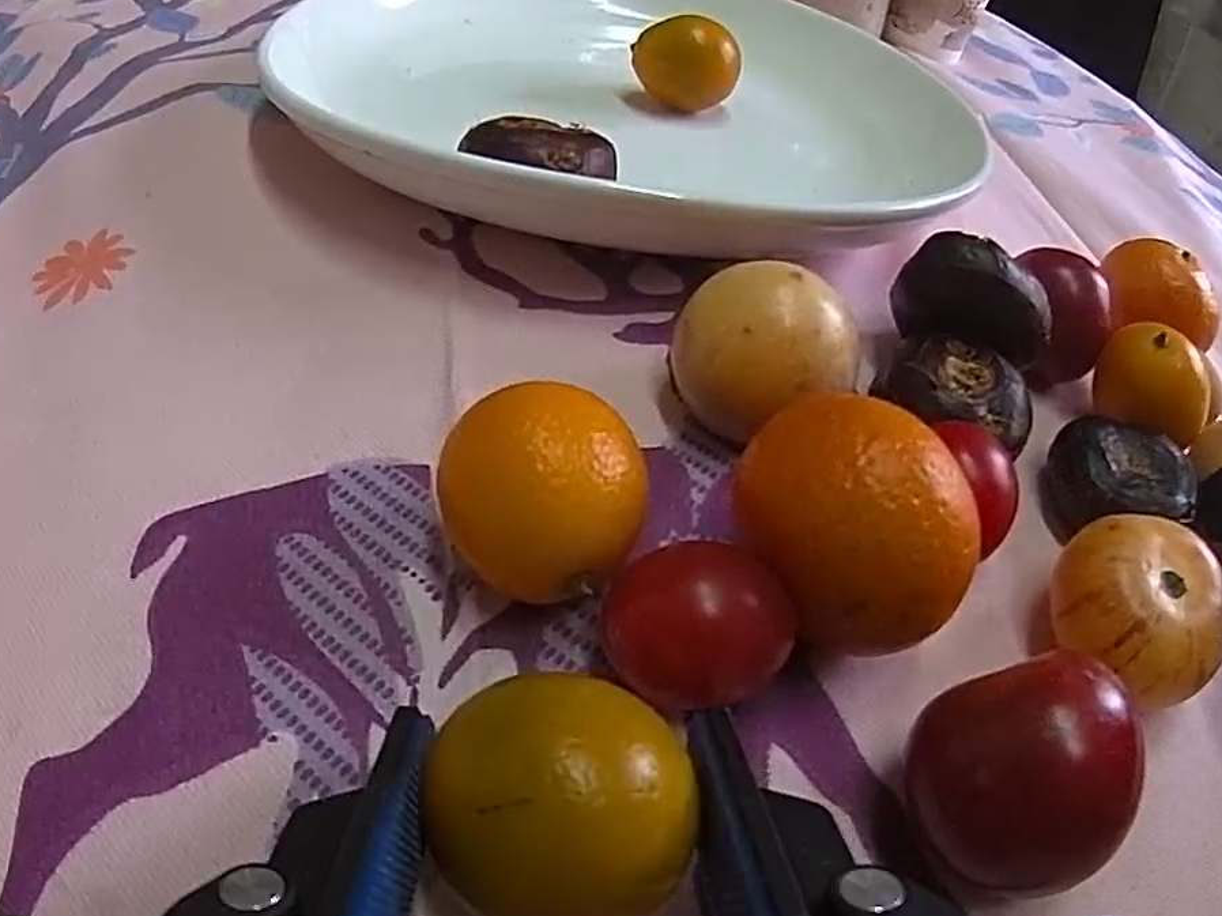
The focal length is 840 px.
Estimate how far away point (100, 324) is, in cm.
18.7
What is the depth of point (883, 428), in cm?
13.1
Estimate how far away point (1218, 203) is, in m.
0.327
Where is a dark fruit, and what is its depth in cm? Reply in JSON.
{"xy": [540, 149], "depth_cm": 19.6}
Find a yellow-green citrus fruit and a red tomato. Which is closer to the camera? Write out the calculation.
Yellow-green citrus fruit: at (561, 809), depth: about 9.5 cm
Red tomato: at (697, 625), depth: about 12.6 cm
Comparison: 9.5 < 12.6
Closer to the camera: yellow-green citrus fruit
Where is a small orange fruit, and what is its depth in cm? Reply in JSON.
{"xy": [683, 63], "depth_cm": 26.3}
